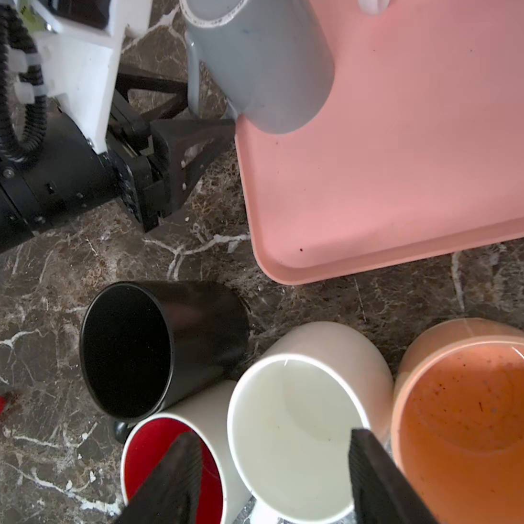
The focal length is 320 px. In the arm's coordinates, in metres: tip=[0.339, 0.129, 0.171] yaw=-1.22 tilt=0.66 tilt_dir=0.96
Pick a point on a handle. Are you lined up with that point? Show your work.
Handle: pixel (264, 517)
Spot straight below the gripper: (329, 381)
Offset right in the image ~ -0.043 m
Offset up in the image ~ -0.079 m
Image right, in the arm's axes = (cos(yaw), sin(yaw)) = (cos(-1.22), sin(-1.22)) = (0.344, -0.939)
Image up, in the arm's axes = (-sin(yaw), cos(yaw)) = (0.939, 0.344)
Move = offset right * image right + offset up * image up = -0.043 * (0.344, -0.939) + (-0.079) * (0.939, 0.344) = (-0.089, 0.013) m
Target = tip + move = (0.339, 0.129) + (-0.089, 0.013) = (0.250, 0.142) m
Distance to move = sqrt((-0.089)**2 + 0.013**2) = 0.090 m
Lined up (within 0.02 m)? 0.090 >= 0.02, so no
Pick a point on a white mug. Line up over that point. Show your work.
White mug: pixel (341, 364)
Spot straight below the gripper: (329, 381)
Offset right in the image ~ 0.003 m
Offset up in the image ~ 0.006 m
Image right, in the arm's axes = (cos(yaw), sin(yaw)) = (cos(-1.22), sin(-1.22)) = (0.344, -0.939)
Image up, in the arm's axes = (-sin(yaw), cos(yaw)) = (0.939, 0.344)
Move = offset right * image right + offset up * image up = 0.003 * (0.344, -0.939) + 0.006 * (0.939, 0.344) = (0.007, -0.001) m
Target = tip + move = (0.339, 0.129) + (0.007, -0.001) = (0.346, 0.128) m
Distance to move = sqrt(0.007**2 + (-0.001)**2) = 0.007 m
Lined up before moving (within 0.02 m)? 0.007 < 0.02, so yes
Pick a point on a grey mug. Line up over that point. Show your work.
Grey mug: pixel (255, 33)
Spot straight below the gripper: (329, 381)
Offset right in the image ~ -0.042 m
Offset up in the image ~ 0.184 m
Image right, in the arm's axes = (cos(yaw), sin(yaw)) = (cos(-1.22), sin(-1.22)) = (0.344, -0.939)
Image up, in the arm's axes = (-sin(yaw), cos(yaw)) = (0.939, 0.344)
Move = offset right * image right + offset up * image up = -0.042 * (0.344, -0.939) + 0.184 * (0.939, 0.344) = (0.158, 0.103) m
Target = tip + move = (0.339, 0.129) + (0.158, 0.103) = (0.497, 0.232) m
Distance to move = sqrt(0.158**2 + 0.103**2) = 0.189 m
Lined up before moving (within 0.02 m)? 0.189 >= 0.02, so no
